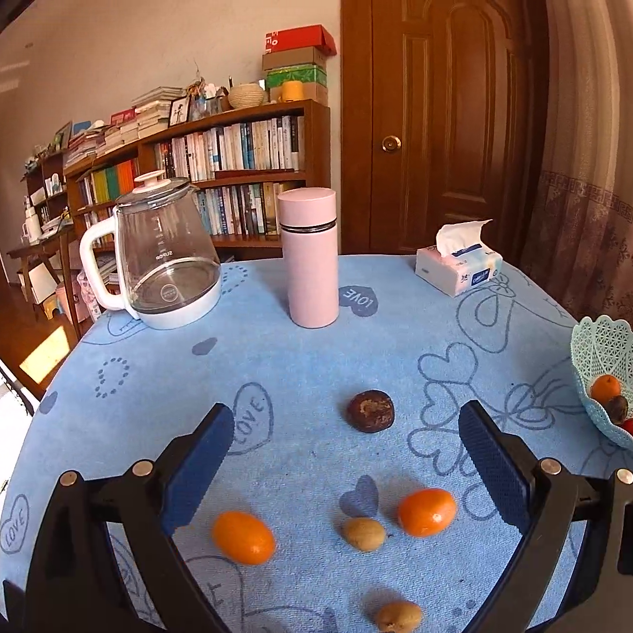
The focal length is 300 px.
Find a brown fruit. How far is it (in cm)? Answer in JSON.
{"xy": [366, 535], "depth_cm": 15.7}
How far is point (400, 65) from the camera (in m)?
0.81
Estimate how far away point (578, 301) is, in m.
0.73
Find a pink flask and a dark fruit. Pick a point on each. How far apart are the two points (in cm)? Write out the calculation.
Pink flask: at (307, 212), depth ~ 28.5 cm
Dark fruit: at (369, 412), depth ~ 24.5 cm
Offset in the image plane ~ 19.5 cm
Depth offset = 28.5 - 24.5 = 4.0 cm
Total distance = sqrt(offset in the image plane**2 + depth offset**2) = sqrt(19.5**2 + 4.0**2) = 19.9 cm
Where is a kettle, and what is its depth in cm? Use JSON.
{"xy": [166, 255], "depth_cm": 32.9}
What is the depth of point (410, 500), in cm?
17.3
